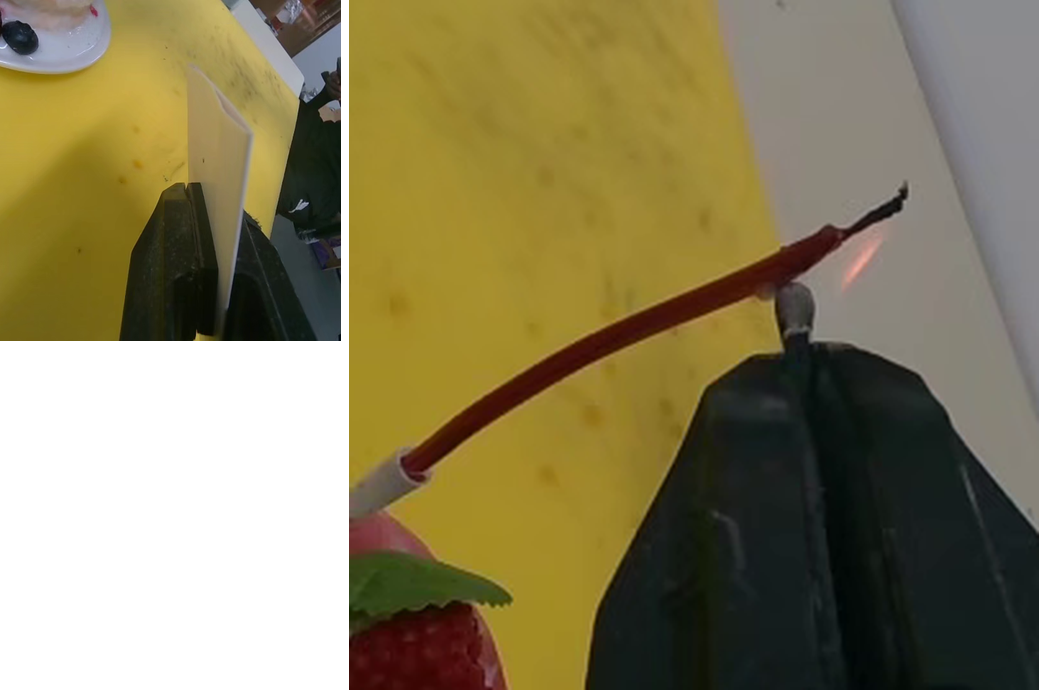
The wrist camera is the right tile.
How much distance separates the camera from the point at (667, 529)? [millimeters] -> 73 millimeters.
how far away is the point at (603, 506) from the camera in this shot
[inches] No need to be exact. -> 11 inches.
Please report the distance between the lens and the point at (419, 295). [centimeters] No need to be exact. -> 26 centimeters.
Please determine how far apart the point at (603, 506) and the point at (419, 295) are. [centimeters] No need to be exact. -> 8 centimeters.
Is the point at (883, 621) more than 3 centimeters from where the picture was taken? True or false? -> True.
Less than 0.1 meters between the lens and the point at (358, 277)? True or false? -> False.
